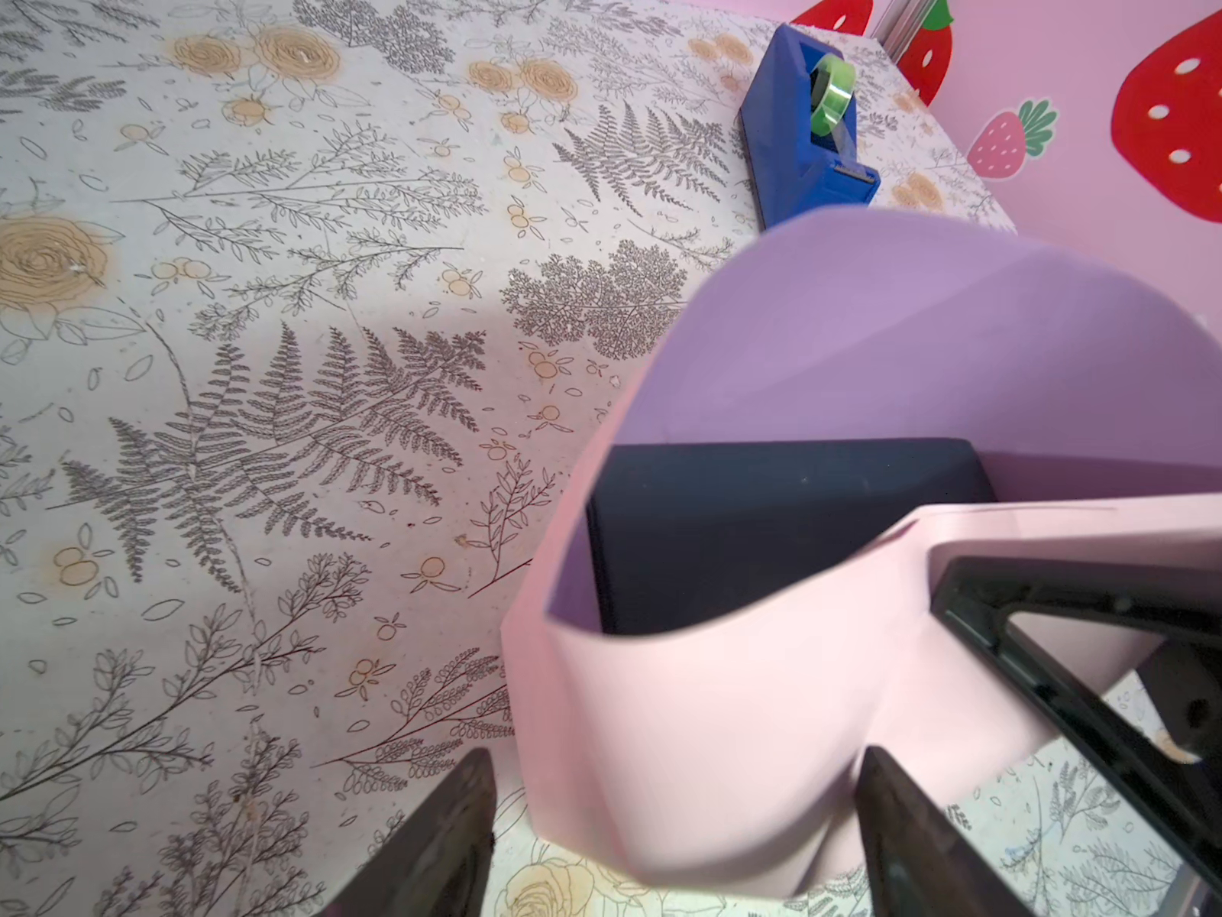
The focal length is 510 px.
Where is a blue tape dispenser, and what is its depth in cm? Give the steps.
Pixel: (799, 109)
Opposite edges: (743, 134), (855, 107)
Size in the image = √((855 − 743)² + (134 − 107)²) = 115 px
True size ≈ 8.5 cm
Distance from the camera = focal length × true size / size in the image = 510 × 8.5 / 115 = 37.7 cm
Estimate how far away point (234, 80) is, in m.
0.269
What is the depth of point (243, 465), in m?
0.202
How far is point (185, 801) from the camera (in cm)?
16.0
